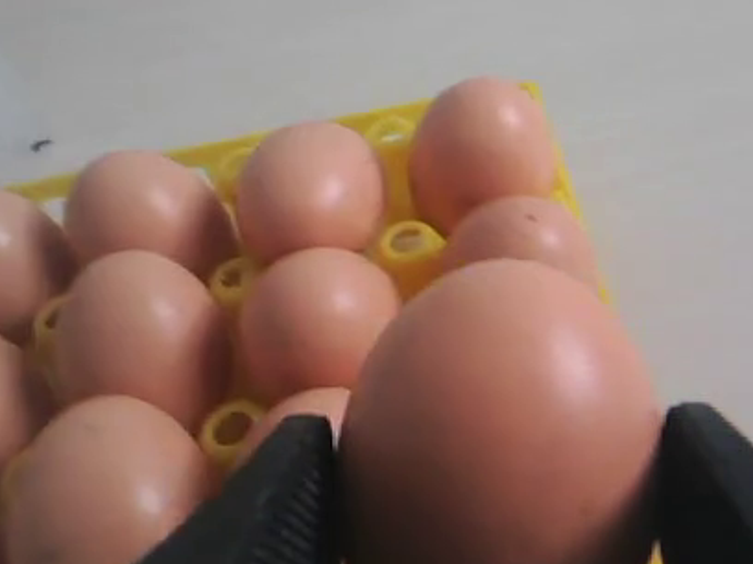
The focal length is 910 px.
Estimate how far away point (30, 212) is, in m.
0.256
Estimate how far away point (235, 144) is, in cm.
30.3
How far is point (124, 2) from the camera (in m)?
0.445
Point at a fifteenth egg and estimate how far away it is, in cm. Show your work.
Pixel: (499, 424)
Edges: (342, 463), (648, 487)
Size in pixels = sqrt((648 - 342)^2 + (487 - 463)^2) = 307 px
Real size: about 3.6 cm
Depth = focal length * real size / size in pixels = 910 * 3.6 / 307 = 10.7 cm
